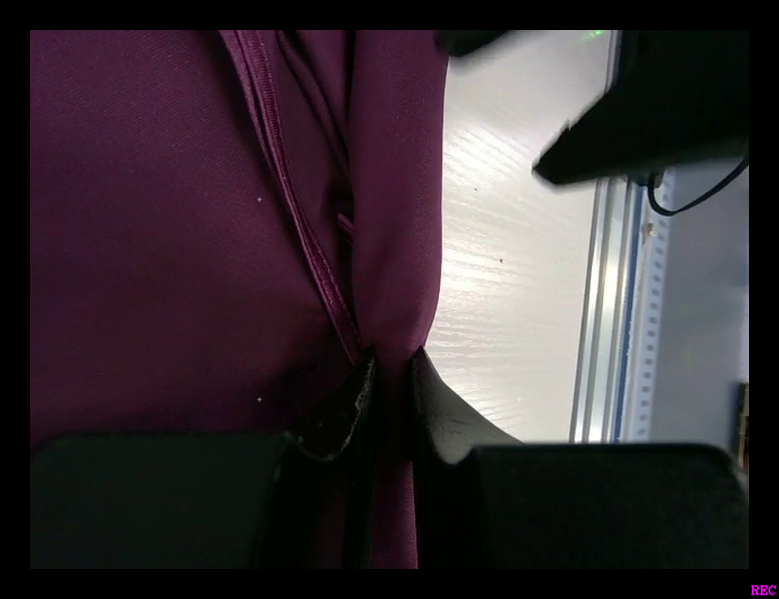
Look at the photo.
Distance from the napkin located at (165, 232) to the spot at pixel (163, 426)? 0.049 meters
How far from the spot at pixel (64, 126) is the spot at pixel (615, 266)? 0.294 meters
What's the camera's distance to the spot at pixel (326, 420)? 0.089 meters
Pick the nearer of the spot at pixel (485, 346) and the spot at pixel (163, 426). the spot at pixel (163, 426)
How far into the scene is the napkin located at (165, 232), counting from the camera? 0.107 meters
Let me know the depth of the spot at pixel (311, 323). 0.135 meters
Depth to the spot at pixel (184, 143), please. 0.108 meters
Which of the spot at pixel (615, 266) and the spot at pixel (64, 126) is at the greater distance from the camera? the spot at pixel (615, 266)
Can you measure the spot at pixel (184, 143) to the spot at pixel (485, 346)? 0.145 meters
